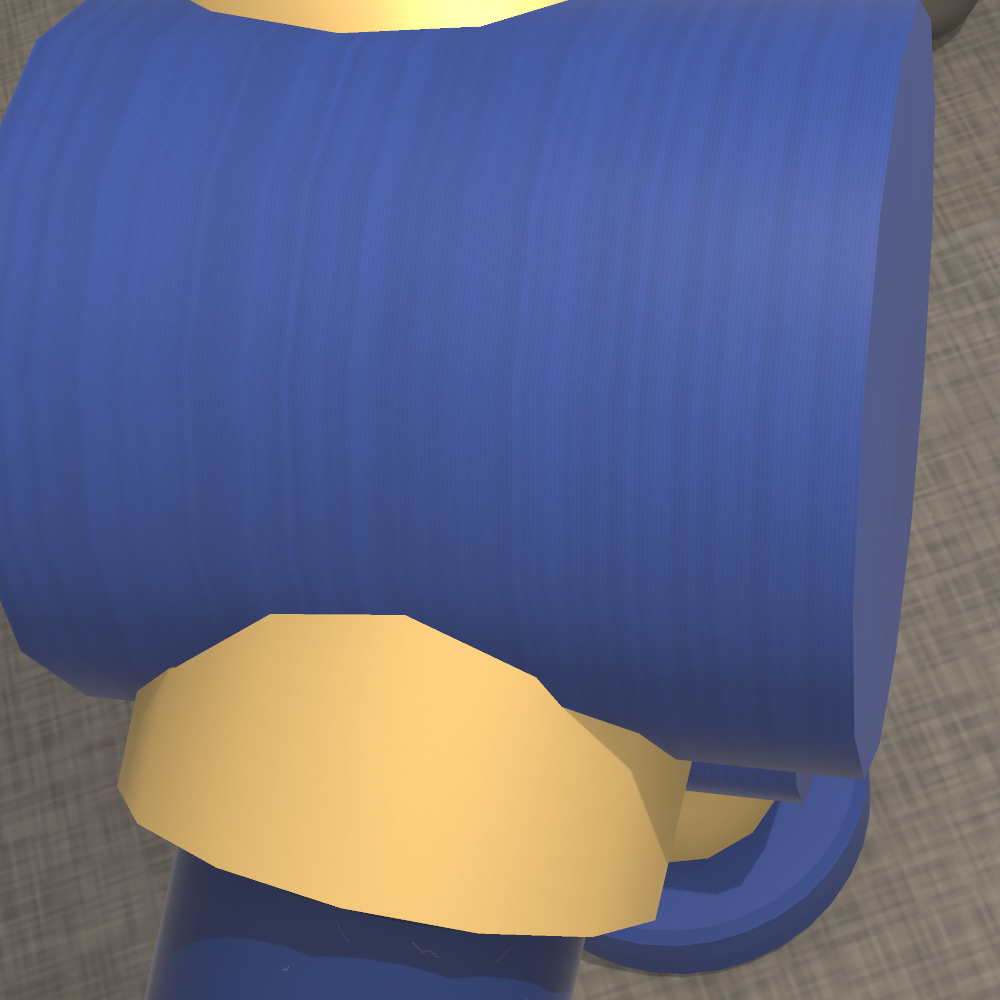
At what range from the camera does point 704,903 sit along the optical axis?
74.2 cm

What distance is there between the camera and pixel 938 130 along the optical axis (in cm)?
95.4

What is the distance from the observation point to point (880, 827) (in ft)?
2.571

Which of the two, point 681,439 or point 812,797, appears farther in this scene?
point 812,797

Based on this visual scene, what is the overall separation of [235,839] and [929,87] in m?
0.142

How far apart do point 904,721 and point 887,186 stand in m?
0.573

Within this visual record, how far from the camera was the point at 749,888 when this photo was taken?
742mm

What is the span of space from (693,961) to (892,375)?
1.648ft

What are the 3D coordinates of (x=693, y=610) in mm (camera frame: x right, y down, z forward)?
(23, 13, 259)

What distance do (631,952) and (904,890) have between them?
10.1 centimetres

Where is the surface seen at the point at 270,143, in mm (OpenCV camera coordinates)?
(-28, -44, 269)

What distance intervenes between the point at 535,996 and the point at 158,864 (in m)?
0.549

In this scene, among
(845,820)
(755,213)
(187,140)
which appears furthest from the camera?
(845,820)

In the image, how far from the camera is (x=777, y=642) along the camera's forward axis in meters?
0.259

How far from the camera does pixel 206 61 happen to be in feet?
0.916

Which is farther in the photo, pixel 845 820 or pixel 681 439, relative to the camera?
pixel 845 820

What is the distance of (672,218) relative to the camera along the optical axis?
253mm

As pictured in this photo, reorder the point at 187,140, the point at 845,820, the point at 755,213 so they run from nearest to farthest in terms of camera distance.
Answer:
the point at 755,213 < the point at 187,140 < the point at 845,820

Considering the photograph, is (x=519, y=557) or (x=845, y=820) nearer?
(x=519, y=557)

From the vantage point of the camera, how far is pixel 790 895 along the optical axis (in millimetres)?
740

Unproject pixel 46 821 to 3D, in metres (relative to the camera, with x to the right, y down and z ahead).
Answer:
(-0.176, 0.125, 0.844)

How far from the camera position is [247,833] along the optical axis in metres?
0.279
